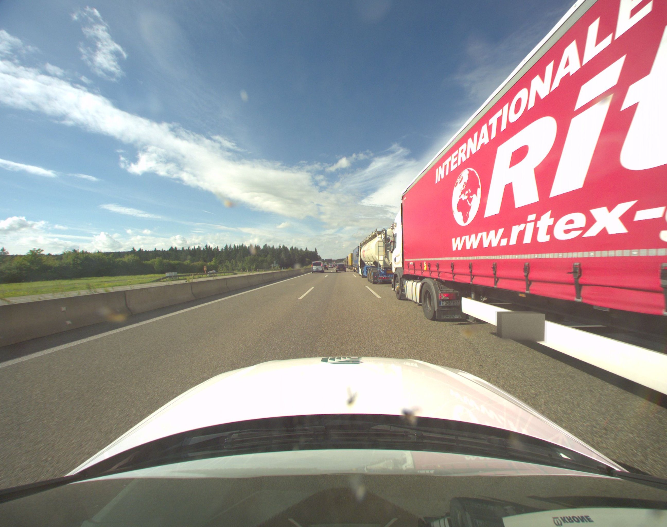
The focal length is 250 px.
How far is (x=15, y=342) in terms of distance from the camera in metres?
5.10

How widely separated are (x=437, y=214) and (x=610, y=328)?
365 centimetres

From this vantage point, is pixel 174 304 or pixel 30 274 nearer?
pixel 174 304

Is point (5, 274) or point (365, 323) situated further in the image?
point (5, 274)

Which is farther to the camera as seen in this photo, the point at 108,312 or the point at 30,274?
the point at 30,274

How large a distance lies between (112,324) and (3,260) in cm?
7100

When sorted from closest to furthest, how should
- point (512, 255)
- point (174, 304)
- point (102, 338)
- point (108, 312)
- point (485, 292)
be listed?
point (512, 255), point (485, 292), point (102, 338), point (108, 312), point (174, 304)

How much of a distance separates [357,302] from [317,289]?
5.75 meters

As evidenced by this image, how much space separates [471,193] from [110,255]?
73.3 metres

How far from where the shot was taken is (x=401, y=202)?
9286 mm

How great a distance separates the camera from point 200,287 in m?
12.3

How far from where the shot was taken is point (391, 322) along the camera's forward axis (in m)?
6.24

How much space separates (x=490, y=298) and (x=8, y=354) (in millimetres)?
9047

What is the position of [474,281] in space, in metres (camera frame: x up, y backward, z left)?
(-0.33, -4.30, -2.35)

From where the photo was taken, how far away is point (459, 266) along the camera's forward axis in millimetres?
4775

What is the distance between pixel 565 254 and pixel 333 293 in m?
10.8

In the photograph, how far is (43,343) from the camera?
200 inches

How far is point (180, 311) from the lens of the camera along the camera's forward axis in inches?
334

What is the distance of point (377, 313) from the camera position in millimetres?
7478

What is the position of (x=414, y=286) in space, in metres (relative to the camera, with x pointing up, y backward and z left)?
(-0.76, -7.91, -2.43)

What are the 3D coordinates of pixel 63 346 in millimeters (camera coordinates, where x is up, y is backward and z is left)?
(-1628, -4869, 5351)

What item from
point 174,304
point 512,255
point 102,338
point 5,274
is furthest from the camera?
point 5,274

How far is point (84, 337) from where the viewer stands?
5515mm
